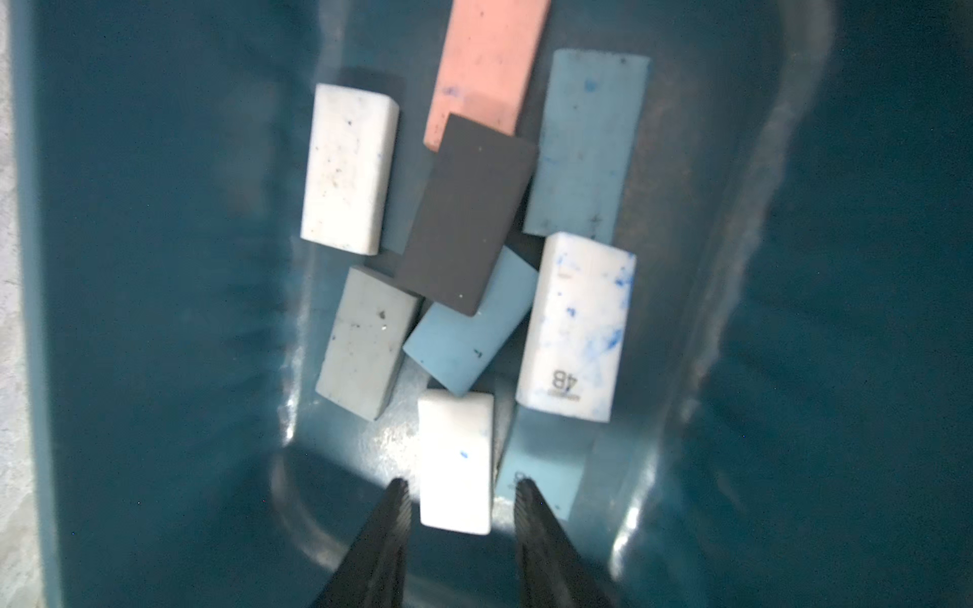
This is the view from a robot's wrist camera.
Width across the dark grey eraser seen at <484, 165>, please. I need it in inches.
1.0

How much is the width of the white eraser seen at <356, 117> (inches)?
1.0

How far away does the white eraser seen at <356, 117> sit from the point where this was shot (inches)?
4.0

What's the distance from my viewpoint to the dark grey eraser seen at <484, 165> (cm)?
8.8

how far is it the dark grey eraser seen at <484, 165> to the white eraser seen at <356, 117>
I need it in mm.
43

